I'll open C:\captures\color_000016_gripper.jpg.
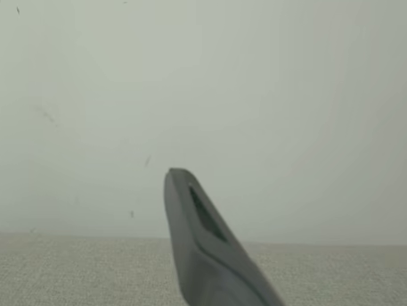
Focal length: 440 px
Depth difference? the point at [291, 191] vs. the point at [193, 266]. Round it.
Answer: about 61 centimeters
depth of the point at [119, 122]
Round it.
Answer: about 66 centimeters
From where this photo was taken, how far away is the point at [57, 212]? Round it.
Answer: about 70 centimeters
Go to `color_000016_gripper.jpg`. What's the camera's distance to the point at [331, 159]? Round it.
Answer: about 68 centimeters
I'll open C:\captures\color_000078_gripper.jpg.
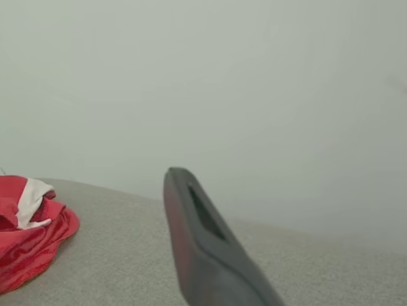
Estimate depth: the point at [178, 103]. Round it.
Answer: about 74 centimeters
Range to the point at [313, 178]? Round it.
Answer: about 68 centimeters
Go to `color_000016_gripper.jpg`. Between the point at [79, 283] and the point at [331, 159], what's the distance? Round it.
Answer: about 44 centimeters
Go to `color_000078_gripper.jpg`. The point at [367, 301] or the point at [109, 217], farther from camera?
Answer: the point at [109, 217]
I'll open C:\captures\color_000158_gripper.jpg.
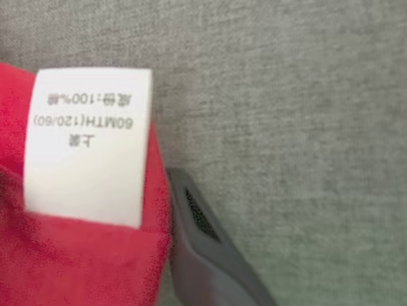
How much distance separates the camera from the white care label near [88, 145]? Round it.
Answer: about 9 centimeters
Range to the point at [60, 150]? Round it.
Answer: about 9 centimeters
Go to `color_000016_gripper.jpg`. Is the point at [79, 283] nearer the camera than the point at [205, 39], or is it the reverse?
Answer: the point at [79, 283]
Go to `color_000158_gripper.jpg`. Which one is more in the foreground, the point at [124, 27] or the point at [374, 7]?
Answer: the point at [374, 7]
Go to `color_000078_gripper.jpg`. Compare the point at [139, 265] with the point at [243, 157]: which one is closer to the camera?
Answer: the point at [139, 265]
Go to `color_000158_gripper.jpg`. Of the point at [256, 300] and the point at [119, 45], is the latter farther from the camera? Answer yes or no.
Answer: yes
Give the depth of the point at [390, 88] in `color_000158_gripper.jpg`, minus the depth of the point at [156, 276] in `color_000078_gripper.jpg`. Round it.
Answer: -25 centimeters
